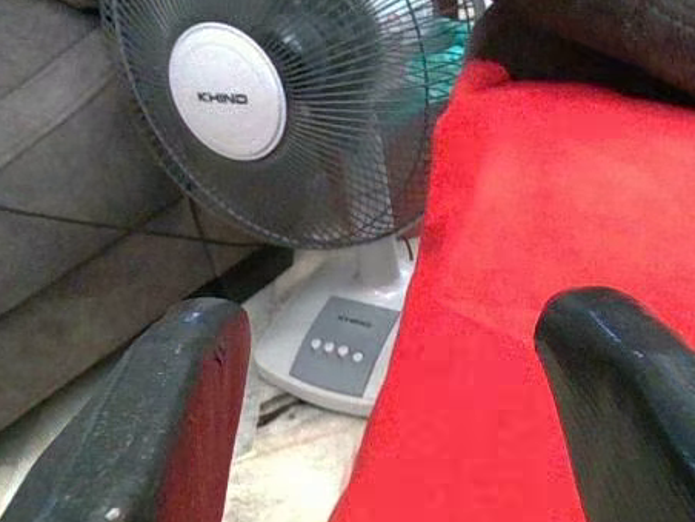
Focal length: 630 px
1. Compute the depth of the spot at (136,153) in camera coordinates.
Its depth is about 24.6 inches.
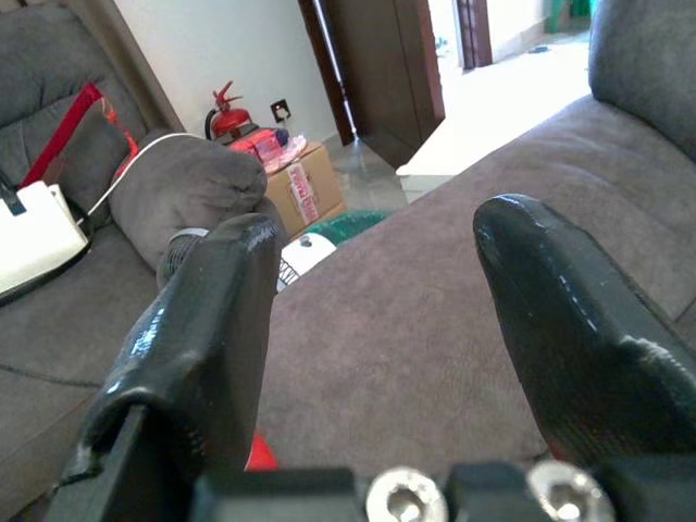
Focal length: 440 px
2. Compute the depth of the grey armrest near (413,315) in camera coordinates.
Its depth is about 15.3 inches.
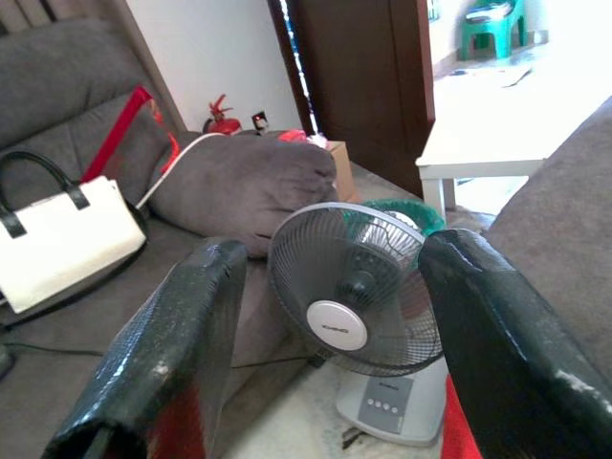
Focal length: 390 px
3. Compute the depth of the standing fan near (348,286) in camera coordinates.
Its depth is about 24.2 inches.
